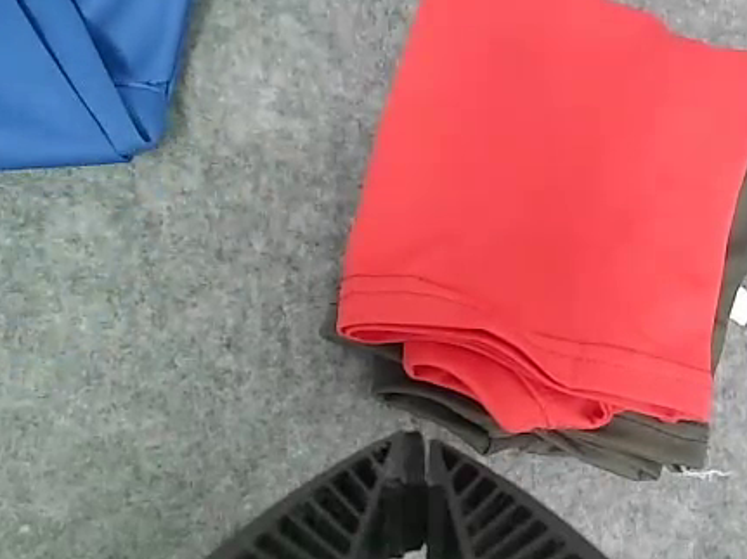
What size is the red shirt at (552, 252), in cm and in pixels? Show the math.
Real size ≈ 18.6 cm
Opposite edges: (487, 451), (632, 9)
Apparent size = √((632 − 487)² + (451 − 9)²) = 465 px
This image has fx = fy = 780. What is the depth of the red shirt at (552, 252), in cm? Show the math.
Distance from the camera = focal length × real size ÷ apparent size = 780 × 18.6 ÷ 465 = 31.2 cm
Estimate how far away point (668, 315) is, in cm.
28.9
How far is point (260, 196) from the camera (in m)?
0.29
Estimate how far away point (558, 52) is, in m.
0.30
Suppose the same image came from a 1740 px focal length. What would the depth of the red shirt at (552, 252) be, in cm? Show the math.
Distance from the camera = focal length × real size ÷ apparent size = 1740 × 18.6 ÷ 465 = 69.6 cm
